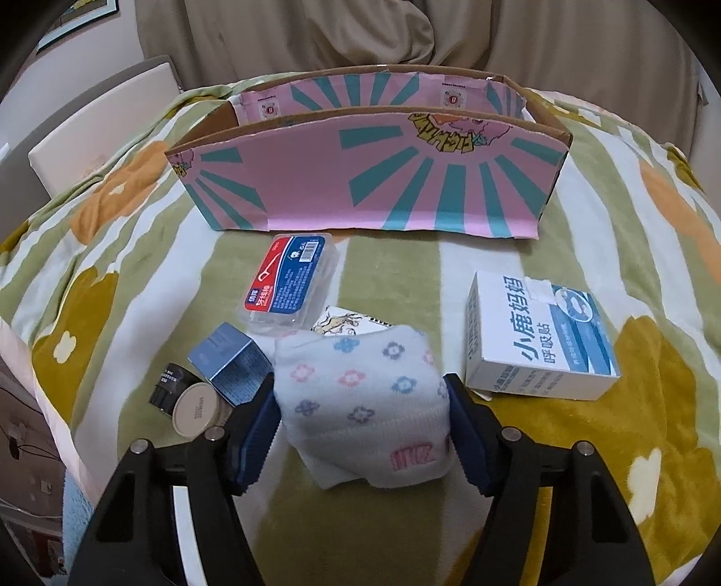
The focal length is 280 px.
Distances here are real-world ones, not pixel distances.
point (178, 380) to point (148, 194) dist - 18 in
point (148, 194) depth from viewpoint - 15 in
camera-to-point (466, 177) distance - 6 in
point (178, 380) vs point (412, 237) nearer camera - point (178, 380)
dist point (211, 370) to point (466, 177) - 8 in
